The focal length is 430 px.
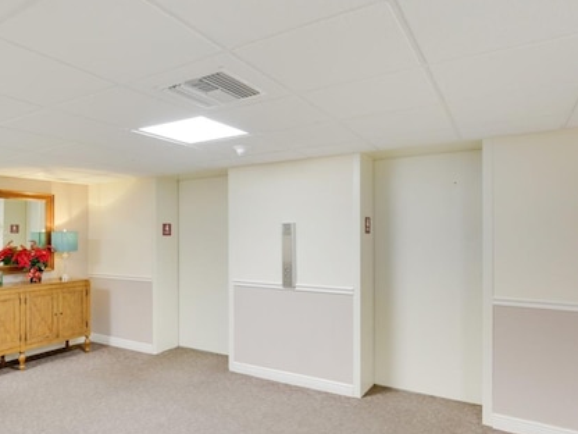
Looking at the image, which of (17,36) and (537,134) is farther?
(537,134)

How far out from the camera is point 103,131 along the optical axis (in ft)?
10.2

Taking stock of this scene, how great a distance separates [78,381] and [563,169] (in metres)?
4.85

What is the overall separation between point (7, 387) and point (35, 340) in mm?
801

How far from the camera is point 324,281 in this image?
438 cm

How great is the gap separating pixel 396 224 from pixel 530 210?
1.22 m

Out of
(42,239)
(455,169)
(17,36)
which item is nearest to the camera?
(17,36)

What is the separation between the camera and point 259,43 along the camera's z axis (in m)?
1.83

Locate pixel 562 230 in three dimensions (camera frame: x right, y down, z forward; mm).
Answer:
(2025, 114, 3495)

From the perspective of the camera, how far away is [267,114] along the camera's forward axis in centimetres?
286

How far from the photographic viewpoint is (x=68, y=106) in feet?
8.25

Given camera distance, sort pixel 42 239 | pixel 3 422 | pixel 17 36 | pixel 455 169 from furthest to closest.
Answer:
pixel 42 239, pixel 455 169, pixel 3 422, pixel 17 36

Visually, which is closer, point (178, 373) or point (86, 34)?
point (86, 34)

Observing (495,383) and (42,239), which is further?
(42,239)

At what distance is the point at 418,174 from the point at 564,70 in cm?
219

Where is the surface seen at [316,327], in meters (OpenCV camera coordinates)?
(0.26, 1.14, 4.41)

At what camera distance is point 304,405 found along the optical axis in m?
3.91

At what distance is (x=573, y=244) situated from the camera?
3464 millimetres

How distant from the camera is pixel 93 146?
361cm

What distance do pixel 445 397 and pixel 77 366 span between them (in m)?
4.08

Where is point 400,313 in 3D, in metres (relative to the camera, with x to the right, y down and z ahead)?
(1.12, 1.00, 4.50)

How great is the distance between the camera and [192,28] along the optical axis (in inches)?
65.7

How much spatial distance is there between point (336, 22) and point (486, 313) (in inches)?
114
